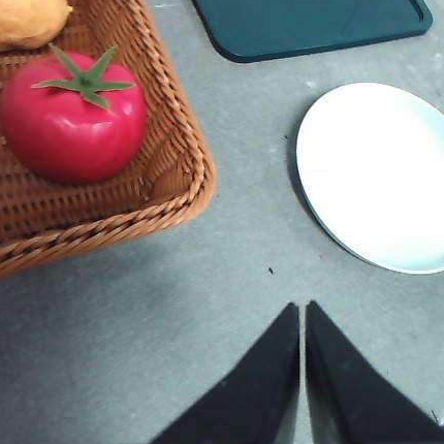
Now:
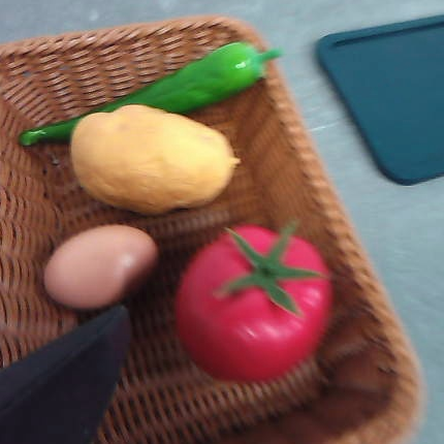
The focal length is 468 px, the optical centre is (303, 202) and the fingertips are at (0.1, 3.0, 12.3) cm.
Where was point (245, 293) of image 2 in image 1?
[63, 93]
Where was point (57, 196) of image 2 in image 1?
out of view
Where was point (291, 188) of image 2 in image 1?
[121, 38]
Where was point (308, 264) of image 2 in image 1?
[122, 79]
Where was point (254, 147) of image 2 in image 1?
[92, 7]
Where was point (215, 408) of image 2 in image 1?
[42, 210]
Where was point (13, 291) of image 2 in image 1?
out of view
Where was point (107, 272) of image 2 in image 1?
out of view
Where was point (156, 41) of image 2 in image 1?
out of view
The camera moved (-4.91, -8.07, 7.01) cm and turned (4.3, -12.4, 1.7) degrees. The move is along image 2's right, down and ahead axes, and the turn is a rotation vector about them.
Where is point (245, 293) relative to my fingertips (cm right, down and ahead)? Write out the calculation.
In image 1: (63, 93)
Lens distortion: small
With the camera's turn undone = (63, 93) rotated by (-4.3, 12.4, -1.7) degrees = (180, 142)
Parallax in y = 142 - 293 = -151 px
Pixels from centre = 142 - 202 = -60 px
Depth = (focal length × move down - pixels from centre × move ahead) / parallax = (468 × (-8.07) - (-60) × 7.01) / (-151) = (-3776.76 - (-420.6)) / (-151) = -3356.16 / (-151) = 22.2 cm
Right of the camera = (x - centre x) × depth / focal length = (245 - 303) × 22.2 / 468 = -2.8 cm
Down from the camera = (y - centre y) × depth / focal length = (293 - 202) × 22.2 / 468 = 4.3 cm
From the fingertips = (right, down, depth) - fingertips = (-2.8, 4.3, 22.2) - (0.1, 3.0, 12.3) = (-2.9, 1.3, 9.9) cm
If I closed now, would that point be between the fingertips? no
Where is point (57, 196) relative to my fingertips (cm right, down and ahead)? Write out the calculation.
In image 1: out of view, so can't triangulate
Depth ≈ 30.7 cm
Right of the camera = (x - centre x) × depth / focal length = (57 - 303) × 30.7 / 468 = -16.1 cm
Down from the camera = (y - centre y) × depth / focal length = (196 - 202) × 30.7 / 468 = -0.4 cm
From the fingertips = (right, down, depth) - fingertips = (-16.1, -0.4, 30.7) - (0.1, 3.0, 12.3) = (-16.2, -3.4, 18.4) cm
If I closed now, would that point be between the fingertips? no
